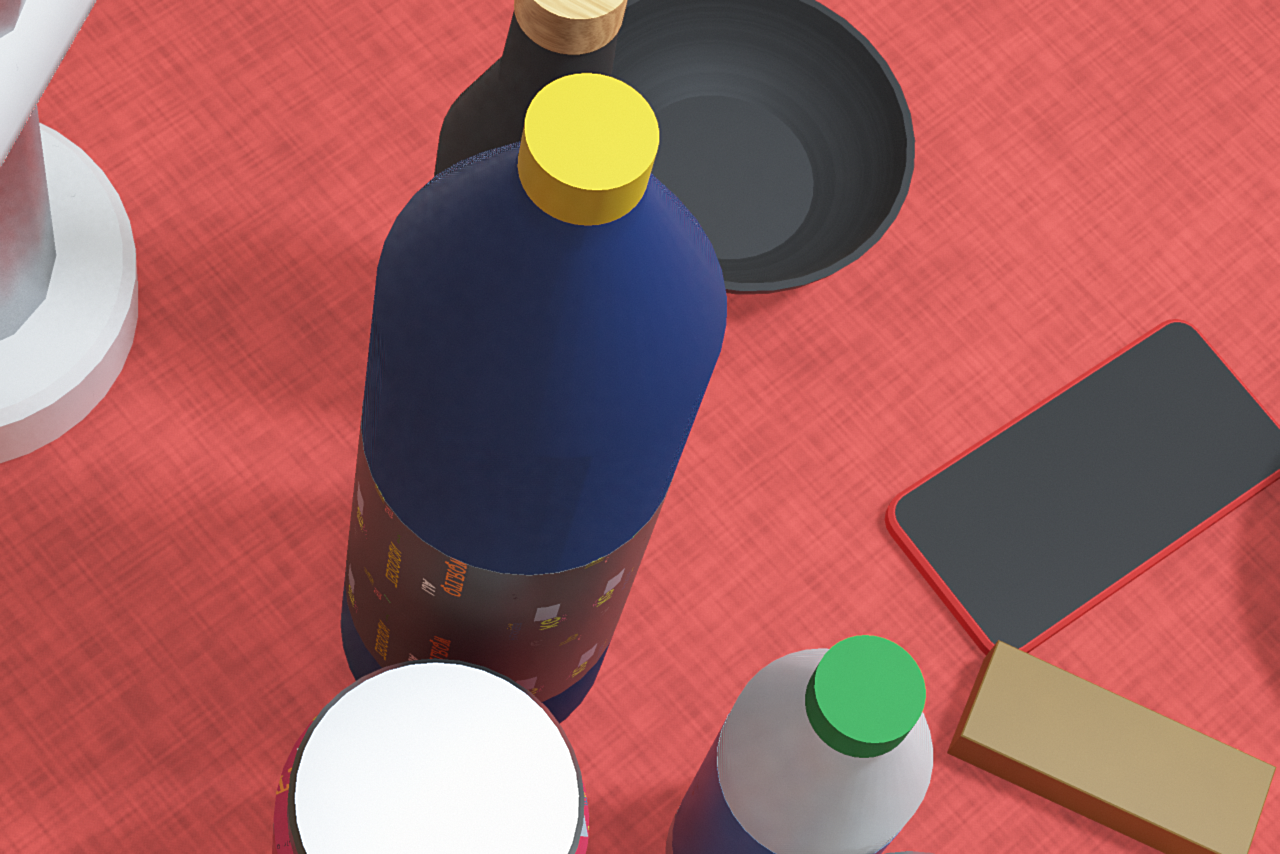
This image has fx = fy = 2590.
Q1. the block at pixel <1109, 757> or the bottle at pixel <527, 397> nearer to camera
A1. the bottle

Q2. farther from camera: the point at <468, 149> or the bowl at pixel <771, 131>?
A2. the bowl at pixel <771, 131>

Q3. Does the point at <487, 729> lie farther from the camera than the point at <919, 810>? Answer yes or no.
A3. no

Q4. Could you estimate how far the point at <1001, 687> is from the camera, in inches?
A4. 33.3 inches

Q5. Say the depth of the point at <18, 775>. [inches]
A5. 31.8 inches

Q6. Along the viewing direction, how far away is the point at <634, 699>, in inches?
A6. 33.4 inches

